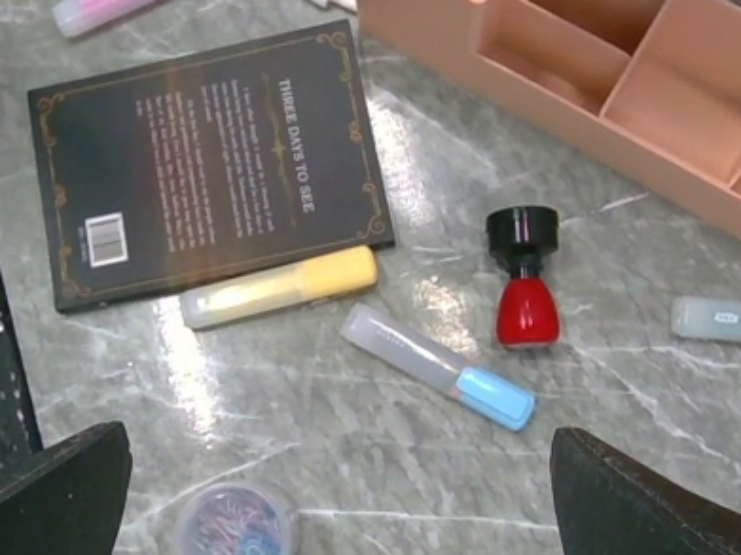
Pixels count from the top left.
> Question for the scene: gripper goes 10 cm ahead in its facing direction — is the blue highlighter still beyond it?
yes
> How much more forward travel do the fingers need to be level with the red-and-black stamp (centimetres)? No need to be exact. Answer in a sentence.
Depth-wise, along the approach, the red-and-black stamp lies in front of the fingers by 22 cm.
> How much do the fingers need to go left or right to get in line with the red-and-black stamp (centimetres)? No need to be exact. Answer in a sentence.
The side-to-side move that centers the gripper on the red-and-black stamp is 9 cm right.
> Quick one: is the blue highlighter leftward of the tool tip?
no
